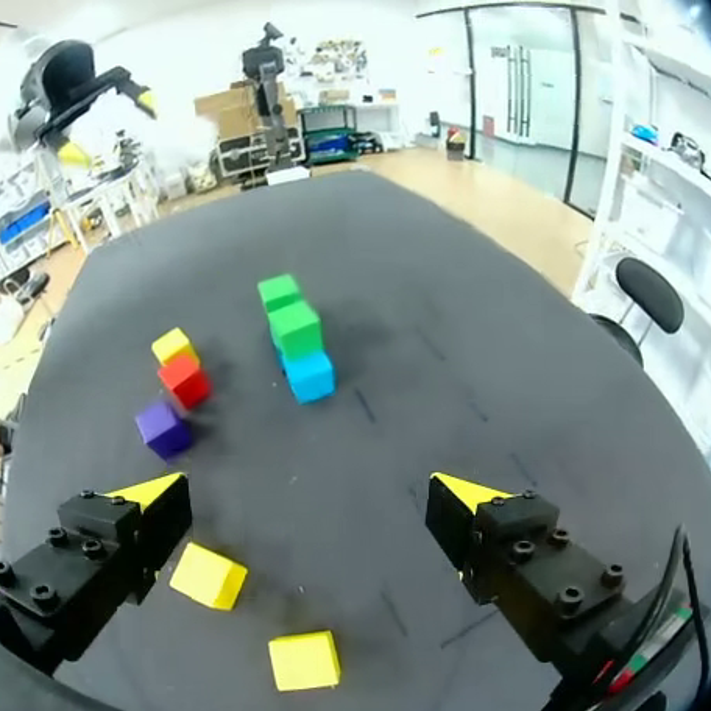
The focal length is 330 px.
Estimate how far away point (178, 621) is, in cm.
14.7
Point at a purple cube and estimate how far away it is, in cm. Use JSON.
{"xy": [166, 432], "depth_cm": 21.6}
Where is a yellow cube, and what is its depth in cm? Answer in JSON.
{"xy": [208, 577], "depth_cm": 14.4}
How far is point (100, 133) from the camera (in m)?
2.26
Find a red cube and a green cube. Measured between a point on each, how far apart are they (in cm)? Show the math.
Red cube: at (183, 378), depth ≈ 24.8 cm
Green cube: at (295, 323), depth ≈ 23.2 cm
Gap in the image plane ≈ 10.0 cm
Depth gap = 24.8 - 23.2 = 1.6 cm
Straight-line distance = sqrt(gap in the image plane^2 + depth gap^2) = sqrt(10.0^2 + 1.6^2) = 10.1 cm
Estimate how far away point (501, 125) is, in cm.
273.2
